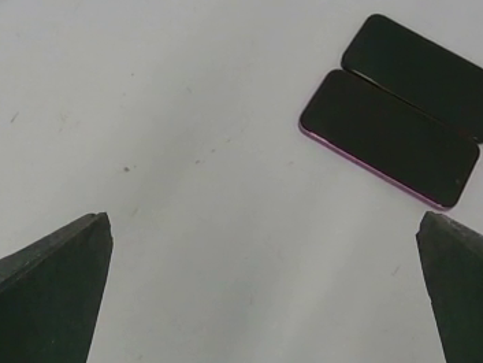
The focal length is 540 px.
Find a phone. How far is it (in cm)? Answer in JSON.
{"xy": [366, 125], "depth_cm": 44.8}
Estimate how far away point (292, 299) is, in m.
0.398
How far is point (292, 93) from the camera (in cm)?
46.2
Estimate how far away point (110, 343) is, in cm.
37.9
